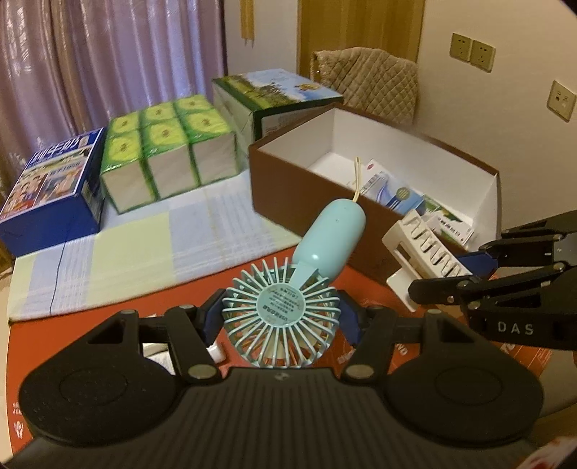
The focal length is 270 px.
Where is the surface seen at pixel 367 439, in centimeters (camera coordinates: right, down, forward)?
(1.6, 4.0, 3.8)

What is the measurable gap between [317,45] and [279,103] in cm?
33.7

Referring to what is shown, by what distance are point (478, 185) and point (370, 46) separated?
571 millimetres

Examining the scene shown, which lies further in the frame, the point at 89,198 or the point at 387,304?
the point at 89,198

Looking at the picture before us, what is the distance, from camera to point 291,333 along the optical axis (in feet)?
0.400

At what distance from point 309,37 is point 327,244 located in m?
0.674

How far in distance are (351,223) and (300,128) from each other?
0.305 m

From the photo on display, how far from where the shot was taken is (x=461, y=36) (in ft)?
1.795

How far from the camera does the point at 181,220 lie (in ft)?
1.355

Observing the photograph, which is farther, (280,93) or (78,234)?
(280,93)

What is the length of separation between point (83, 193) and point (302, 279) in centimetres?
39.8

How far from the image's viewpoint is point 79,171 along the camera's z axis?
14.42 inches

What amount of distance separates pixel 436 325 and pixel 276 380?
57 millimetres

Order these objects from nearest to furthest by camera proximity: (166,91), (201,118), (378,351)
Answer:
(378,351) → (201,118) → (166,91)

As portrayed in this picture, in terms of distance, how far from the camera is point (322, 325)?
0.123m

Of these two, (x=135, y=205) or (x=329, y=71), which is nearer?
(x=135, y=205)

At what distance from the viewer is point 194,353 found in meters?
0.069

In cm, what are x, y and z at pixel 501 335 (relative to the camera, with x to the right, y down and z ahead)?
(10.5, 5.0, 9.0)

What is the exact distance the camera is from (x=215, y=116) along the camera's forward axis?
1.555 feet

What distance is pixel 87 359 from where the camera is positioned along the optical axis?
0.054m

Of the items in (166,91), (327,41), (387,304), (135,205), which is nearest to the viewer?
(387,304)

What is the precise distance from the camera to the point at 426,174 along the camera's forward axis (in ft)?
1.430

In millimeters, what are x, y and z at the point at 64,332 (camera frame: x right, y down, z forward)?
(-305, 142, 263)
